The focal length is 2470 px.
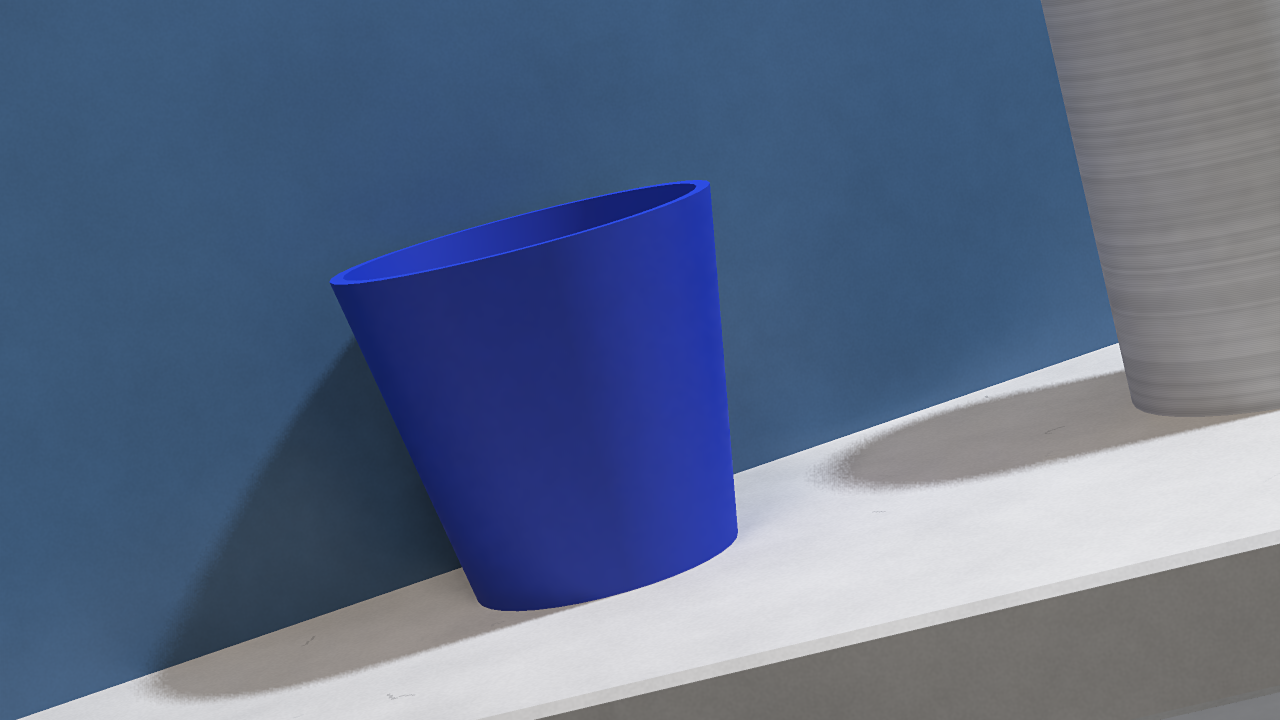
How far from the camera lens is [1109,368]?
62.8 centimetres

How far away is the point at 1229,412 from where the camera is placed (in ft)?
1.790

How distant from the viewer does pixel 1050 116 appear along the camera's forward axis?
2.124 ft

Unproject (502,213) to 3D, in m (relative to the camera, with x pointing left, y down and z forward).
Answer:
(0.033, -0.035, 0.591)

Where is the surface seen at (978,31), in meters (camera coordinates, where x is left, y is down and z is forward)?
(-0.087, -0.085, 0.638)

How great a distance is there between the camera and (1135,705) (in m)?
0.453

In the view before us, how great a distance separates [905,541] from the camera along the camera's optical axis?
1.670 ft

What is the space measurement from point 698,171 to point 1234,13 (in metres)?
0.143

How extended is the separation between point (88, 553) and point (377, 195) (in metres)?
0.106

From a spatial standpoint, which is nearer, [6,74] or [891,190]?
[6,74]

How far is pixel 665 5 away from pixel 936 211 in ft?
0.298

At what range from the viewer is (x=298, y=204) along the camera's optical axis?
57.3 cm

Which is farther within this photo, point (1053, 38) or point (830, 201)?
point (830, 201)

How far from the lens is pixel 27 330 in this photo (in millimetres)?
551

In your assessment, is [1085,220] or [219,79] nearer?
[219,79]

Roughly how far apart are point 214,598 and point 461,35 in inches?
5.67

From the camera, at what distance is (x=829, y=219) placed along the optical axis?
62.4 centimetres

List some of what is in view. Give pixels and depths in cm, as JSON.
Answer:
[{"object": "cup", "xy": [561, 391], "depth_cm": 51.2}]
